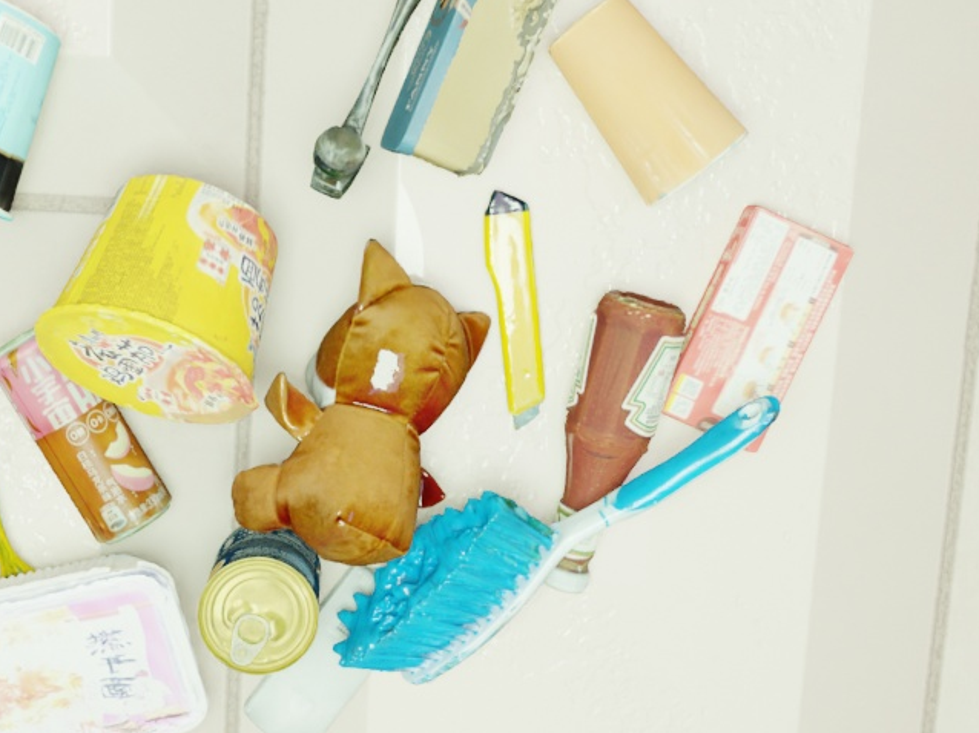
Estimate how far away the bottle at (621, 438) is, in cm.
94.3
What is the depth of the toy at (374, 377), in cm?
90.0
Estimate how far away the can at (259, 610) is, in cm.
91.8
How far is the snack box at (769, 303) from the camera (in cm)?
95.0
